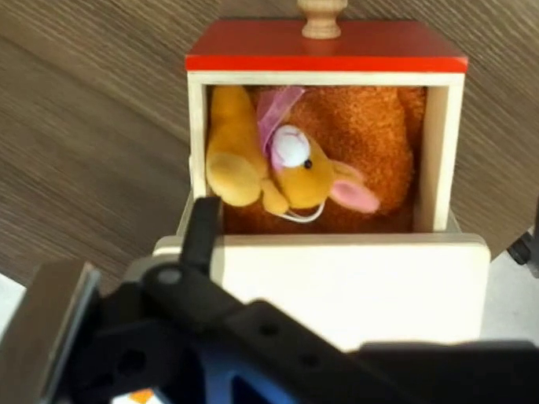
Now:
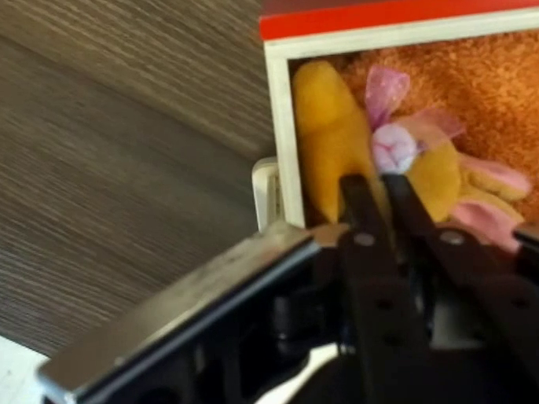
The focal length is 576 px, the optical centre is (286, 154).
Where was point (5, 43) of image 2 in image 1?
[8, 44]
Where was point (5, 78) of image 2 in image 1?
[7, 69]
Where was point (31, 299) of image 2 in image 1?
[15, 240]
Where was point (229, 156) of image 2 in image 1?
[172, 141]
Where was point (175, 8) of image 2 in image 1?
[137, 29]
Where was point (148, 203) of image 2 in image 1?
[110, 173]
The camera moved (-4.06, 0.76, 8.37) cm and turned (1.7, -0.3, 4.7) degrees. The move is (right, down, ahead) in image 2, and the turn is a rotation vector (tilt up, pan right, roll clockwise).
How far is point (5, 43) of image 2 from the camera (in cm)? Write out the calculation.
Same point in image 1: (8, 44)
Lens distortion: small
Without the rotation = (8, 44) rotated by (-1.7, 0.3, -4.7) degrees = (6, 85)
Disparity in y = 85 - 43 = 42 px
Pixels from centre = 85 - 154 = -69 px
Depth = (focal length * move down - pixels from centre * move ahead) / disparity = (576 * 0.76 - (-69) * 8.37) / 42 = (437.76 - (-577.53)) / 42 = 1015.29 / 42 = 24.2 cm
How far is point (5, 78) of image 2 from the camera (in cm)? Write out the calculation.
Same point in image 1: (7, 69)
Lens distortion: small
Without the rotation = (7, 69) rotated by (-1.7, 0.3, -4.7) degrees = (6, 109)
Disparity in y = 109 - 78 = 31 px
Pixels from centre = 109 - 154 = -45 px
Depth = (focal length * move down - pixels from centre * move ahead) / disparity = (576 * 0.76 - (-45) * 8.37) / 31 = (437.76 - (-376.65)) / 31 = 814.41 / 31 = 26.3 cm
